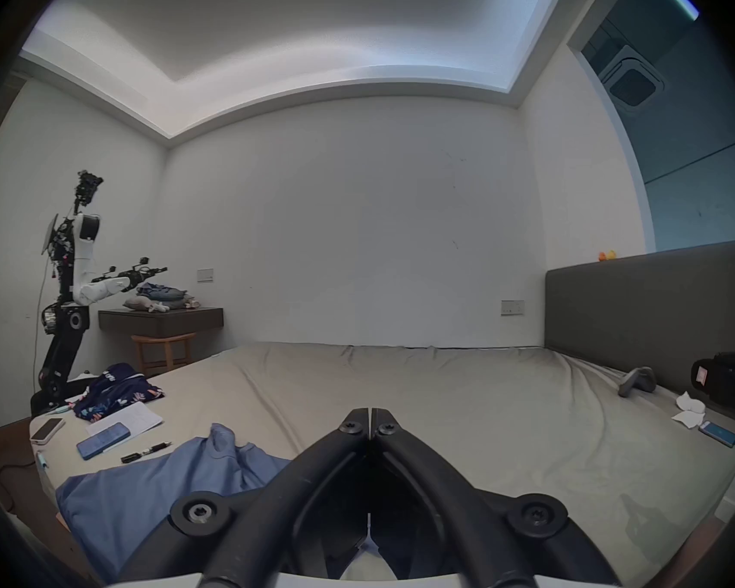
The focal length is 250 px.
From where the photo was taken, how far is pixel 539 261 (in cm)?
137.7

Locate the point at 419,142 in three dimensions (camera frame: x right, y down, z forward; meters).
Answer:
(0.355, -1.041, 1.460)

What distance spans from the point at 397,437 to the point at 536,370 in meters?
1.124

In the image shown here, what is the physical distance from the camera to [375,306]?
148.8 cm

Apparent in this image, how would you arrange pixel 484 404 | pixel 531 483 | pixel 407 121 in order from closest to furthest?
pixel 531 483 < pixel 484 404 < pixel 407 121

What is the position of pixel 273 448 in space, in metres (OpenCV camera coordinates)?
(-0.204, 0.331, 0.434)

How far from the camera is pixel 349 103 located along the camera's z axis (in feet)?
4.944

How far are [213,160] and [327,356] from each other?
1.853 meters

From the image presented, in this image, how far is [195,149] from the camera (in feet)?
5.375

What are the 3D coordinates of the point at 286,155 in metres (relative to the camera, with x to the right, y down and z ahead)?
(-0.587, -1.005, 1.545)

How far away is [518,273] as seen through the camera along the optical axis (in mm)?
1395

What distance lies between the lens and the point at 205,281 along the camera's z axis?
5.281 ft

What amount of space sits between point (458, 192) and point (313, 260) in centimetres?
103.4

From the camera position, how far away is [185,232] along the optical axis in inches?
64.28

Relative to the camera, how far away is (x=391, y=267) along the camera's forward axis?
1.479 meters

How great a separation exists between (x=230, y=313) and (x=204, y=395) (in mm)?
1056

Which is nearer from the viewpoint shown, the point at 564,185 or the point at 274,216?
the point at 564,185

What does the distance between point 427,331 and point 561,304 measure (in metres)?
0.852

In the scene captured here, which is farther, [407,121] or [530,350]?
[407,121]

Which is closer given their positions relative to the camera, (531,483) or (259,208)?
(531,483)

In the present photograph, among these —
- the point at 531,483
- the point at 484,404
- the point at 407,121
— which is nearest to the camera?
the point at 531,483

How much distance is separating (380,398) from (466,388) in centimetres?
31.5

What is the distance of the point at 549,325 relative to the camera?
50.33 inches
